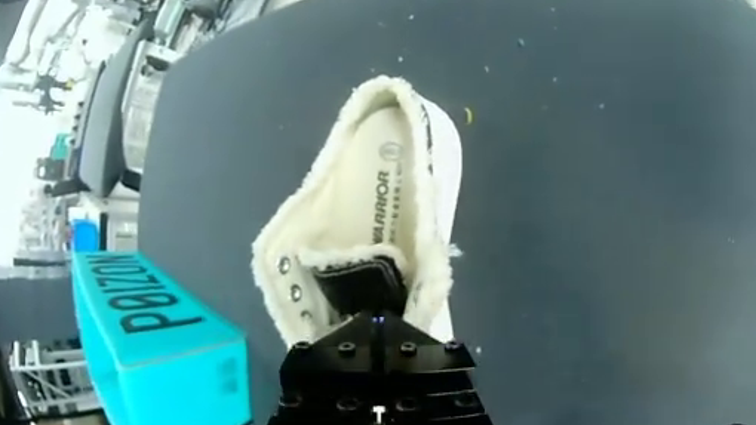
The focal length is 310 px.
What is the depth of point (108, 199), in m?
0.867
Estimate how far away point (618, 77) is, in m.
0.152
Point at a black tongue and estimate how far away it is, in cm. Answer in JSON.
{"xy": [369, 285], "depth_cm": 13.5}
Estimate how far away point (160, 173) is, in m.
0.447
